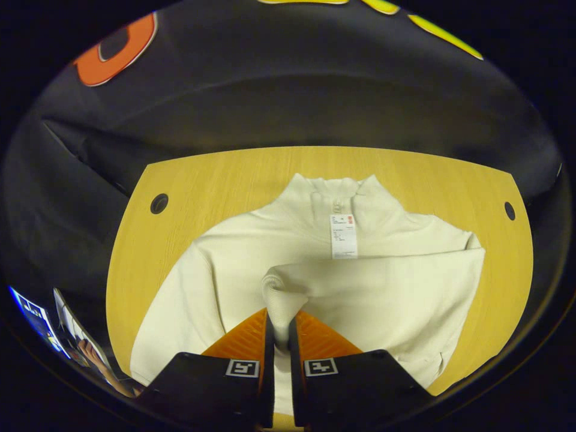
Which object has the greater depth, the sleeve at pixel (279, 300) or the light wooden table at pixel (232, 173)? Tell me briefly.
The light wooden table is more distant.
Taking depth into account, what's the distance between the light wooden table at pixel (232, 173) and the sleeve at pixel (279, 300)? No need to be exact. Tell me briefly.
0.33 m or so.
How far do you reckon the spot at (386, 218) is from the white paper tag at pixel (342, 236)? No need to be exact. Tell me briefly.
Close to 0.08 m.
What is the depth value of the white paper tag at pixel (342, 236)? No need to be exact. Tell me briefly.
That's 0.28 m.
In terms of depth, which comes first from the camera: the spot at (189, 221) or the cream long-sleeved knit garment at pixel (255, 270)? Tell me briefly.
the cream long-sleeved knit garment at pixel (255, 270)
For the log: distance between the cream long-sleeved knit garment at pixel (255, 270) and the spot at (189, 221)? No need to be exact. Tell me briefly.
That's roughly 0.18 m.
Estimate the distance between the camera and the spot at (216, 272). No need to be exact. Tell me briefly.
Approximately 0.28 m.
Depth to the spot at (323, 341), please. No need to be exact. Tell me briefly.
Its depth is about 0.08 m.
